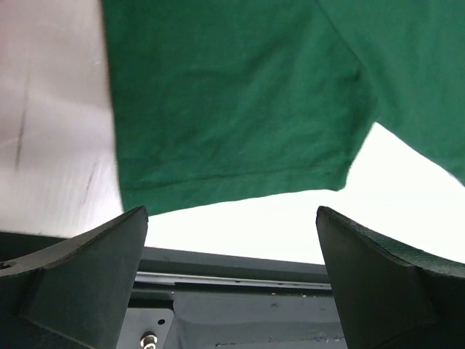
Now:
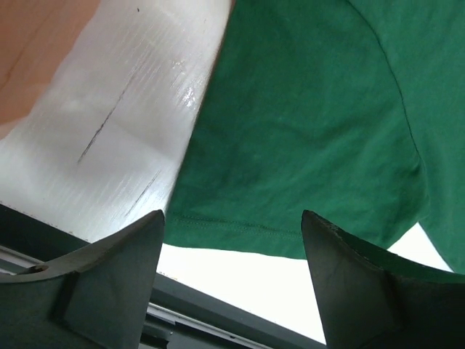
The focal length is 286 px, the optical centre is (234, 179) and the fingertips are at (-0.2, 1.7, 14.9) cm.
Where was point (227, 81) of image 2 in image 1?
[124, 44]
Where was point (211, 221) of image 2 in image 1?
[166, 185]
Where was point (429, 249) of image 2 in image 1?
[400, 148]
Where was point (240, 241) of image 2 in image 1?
[202, 195]
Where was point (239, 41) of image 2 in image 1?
[119, 1]
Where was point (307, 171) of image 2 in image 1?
[244, 109]
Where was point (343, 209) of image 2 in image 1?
[295, 135]
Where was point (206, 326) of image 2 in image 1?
[208, 279]
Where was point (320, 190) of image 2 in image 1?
[264, 123]
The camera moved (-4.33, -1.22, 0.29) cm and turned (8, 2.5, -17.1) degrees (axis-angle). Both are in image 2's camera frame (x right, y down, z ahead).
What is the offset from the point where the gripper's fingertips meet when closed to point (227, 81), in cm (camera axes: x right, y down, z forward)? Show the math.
Match in image 1: (124, 44)
Lens distortion: small
Corrected for the turn = (124, 44) rotated by (-8, -2.5, 17.1) degrees = (154, 62)
Disparity in x = 154 - 227 = -73 px
Pixels from centre = 154 - 234 = -80 px
Depth = (focal length × move right - pixels from centre × move ahead) / disparity = (286 × (-4.33) - (-80) × 0.29) / (-73) = (-1238.38 - (-23.2)) / (-73) = -1215.18 / (-73) = 16.6 cm
Right of the camera = (x - centre x) × depth / focal length = (227 - 234) × 16.6 / 286 = -0.4 cm
Down from the camera = (y - centre y) × depth / focal length = (81 - 179) × 16.6 / 286 = -5.7 cm
Offset = (right, down, depth) - fingertips = (-0.4, -5.7, 16.6) - (-0.2, 1.7, 14.9) = (-0.2, -7.4, 1.7) cm
Would closing now pinch that exact spot? no
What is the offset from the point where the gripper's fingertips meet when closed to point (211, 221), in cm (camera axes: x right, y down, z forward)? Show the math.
Match in image 1: (166, 185)
Lens distortion: small
Corrected for the turn = (166, 185) rotated by (-8, -2.5, 17.1) degrees = (148, 202)
Disparity in x = 148 - 211 = -63 px
Pixels from centre = 148 - 234 = -86 px
Depth = (focal length × move right - pixels from centre × move ahead) / disparity = (286 × (-4.33) - (-86) × 0.29) / (-63) = (-1238.38 - (-24.94)) / (-63) = -1213.44 / (-63) = 19.3 cm
Right of the camera = (x - centre x) × depth / focal length = (211 - 234) × 19.3 / 286 = -1.6 cm
Down from the camera = (y - centre y) × depth / focal length = (221 - 179) × 19.3 / 286 = 2.8 cm
Offset = (right, down, depth) - fingertips = (-1.6, 2.8, 19.3) - (-0.2, 1.7, 14.9) = (-1.4, 1.1, 4.4) cm
Would closing now pinch that exact spot? no
